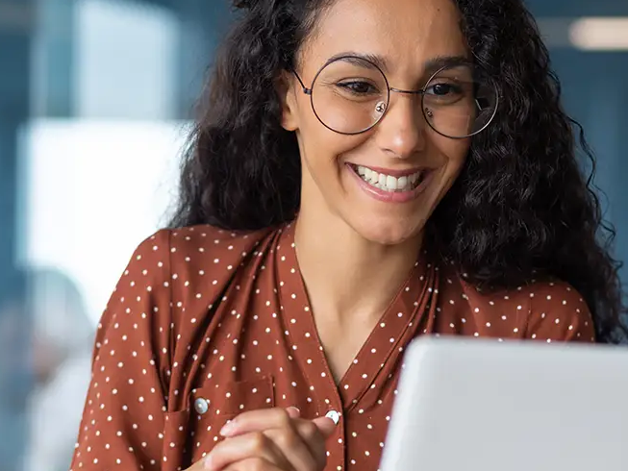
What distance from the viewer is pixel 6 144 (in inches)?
136

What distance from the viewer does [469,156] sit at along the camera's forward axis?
171cm

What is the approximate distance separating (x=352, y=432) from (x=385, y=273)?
222 millimetres

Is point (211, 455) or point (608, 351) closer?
point (608, 351)

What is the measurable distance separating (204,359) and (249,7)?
49cm

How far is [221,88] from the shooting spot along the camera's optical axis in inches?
71.4

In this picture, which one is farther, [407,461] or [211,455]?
[211,455]

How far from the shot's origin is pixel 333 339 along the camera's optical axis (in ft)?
5.54

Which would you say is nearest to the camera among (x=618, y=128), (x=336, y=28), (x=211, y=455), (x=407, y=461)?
(x=407, y=461)

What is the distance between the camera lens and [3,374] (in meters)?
3.48

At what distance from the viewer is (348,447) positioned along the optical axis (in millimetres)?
1602

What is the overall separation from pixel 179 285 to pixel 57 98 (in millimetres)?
2024

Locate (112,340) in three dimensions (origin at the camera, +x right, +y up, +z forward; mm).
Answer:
(-258, -135, 1626)

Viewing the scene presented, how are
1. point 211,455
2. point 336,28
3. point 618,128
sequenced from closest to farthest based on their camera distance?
point 211,455, point 336,28, point 618,128

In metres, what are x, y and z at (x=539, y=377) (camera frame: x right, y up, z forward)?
(0.12, -0.08, 0.69)

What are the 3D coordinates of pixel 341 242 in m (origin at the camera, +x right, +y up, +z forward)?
(0.04, -0.01, 1.67)

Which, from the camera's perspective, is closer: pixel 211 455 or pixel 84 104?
pixel 211 455

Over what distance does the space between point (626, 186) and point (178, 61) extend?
1276 mm

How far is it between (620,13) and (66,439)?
1.90m

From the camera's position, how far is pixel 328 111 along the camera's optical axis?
1541 millimetres

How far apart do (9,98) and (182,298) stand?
2.01 meters

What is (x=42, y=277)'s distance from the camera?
3.49 m

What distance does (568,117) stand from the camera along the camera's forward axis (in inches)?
72.4
